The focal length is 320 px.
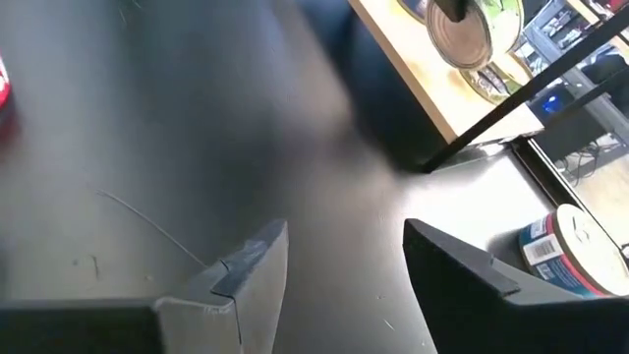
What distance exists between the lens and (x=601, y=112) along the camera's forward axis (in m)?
2.368

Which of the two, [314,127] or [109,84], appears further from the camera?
[314,127]

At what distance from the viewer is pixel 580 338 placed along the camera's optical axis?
43 millimetres

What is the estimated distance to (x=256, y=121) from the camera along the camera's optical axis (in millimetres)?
244

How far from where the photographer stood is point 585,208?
1.308ft

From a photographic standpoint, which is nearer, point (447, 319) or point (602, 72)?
point (447, 319)

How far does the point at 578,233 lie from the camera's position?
30.0cm

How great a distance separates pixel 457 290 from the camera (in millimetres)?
73

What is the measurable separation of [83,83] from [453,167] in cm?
32.4

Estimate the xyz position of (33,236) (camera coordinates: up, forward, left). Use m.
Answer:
(-0.026, 0.144, 0.130)

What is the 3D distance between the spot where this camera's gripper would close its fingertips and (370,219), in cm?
13.9

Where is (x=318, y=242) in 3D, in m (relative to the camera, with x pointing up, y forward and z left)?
(-0.042, 0.212, 0.000)

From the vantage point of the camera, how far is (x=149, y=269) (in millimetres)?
158

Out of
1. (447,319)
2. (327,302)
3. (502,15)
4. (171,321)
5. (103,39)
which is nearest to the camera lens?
(171,321)

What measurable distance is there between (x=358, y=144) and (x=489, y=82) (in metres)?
0.178

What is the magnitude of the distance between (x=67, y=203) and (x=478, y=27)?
31.5 cm

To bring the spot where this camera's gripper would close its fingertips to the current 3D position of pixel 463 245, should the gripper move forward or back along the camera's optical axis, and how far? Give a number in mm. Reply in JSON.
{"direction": "back", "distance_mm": 26}

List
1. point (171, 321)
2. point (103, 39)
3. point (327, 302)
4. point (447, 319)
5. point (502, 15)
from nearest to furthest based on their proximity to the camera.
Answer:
point (171, 321)
point (447, 319)
point (327, 302)
point (103, 39)
point (502, 15)

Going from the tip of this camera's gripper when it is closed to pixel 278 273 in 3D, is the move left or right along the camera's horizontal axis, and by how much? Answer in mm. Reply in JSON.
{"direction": "left", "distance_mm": 22}

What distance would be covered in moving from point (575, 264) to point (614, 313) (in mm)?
305

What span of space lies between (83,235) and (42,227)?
0.016 m

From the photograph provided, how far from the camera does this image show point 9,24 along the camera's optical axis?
0.637 ft

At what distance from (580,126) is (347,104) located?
2.899 meters

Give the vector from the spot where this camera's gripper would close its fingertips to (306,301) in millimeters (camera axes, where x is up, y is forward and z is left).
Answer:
(-53, 78, 18)

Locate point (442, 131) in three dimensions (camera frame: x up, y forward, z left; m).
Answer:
(0.044, 0.295, -0.114)

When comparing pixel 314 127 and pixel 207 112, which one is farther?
pixel 314 127

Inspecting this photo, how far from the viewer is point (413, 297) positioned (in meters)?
0.224
